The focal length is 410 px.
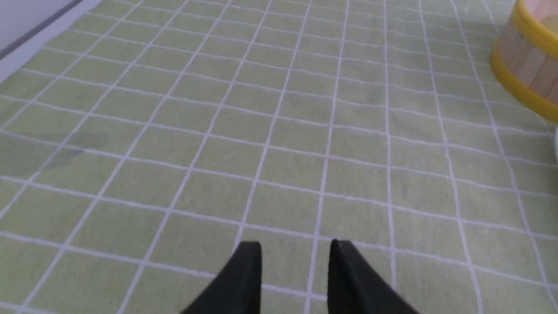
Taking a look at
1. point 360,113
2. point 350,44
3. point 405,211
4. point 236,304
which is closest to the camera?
point 236,304

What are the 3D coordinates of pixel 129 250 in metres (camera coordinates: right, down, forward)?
(-0.088, 0.055, 0.243)

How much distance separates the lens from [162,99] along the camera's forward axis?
0.35 metres

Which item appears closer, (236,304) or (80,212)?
(236,304)

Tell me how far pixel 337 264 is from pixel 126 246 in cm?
18.0

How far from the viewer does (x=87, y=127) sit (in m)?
0.32

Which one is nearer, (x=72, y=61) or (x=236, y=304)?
(x=236, y=304)

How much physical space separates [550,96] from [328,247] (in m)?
0.27

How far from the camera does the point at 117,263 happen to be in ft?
0.78

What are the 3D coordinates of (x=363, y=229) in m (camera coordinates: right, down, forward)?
(0.055, 0.048, 0.270)

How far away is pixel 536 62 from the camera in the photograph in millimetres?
383

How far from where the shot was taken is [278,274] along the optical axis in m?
0.24

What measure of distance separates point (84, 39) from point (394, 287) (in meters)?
0.37

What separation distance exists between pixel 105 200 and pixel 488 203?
26.6cm

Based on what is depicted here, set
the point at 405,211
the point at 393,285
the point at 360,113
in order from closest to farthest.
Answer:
the point at 393,285, the point at 405,211, the point at 360,113

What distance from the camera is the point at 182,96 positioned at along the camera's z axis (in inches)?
14.14

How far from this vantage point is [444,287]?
0.800 ft

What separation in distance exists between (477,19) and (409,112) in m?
0.25

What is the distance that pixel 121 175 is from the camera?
286 mm

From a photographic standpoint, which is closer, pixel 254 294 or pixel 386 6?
pixel 254 294

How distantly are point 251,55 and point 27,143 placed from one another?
0.712 ft

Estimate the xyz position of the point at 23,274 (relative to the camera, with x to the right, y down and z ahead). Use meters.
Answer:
(-0.140, 0.064, 0.226)

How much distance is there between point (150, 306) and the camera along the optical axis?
219 millimetres
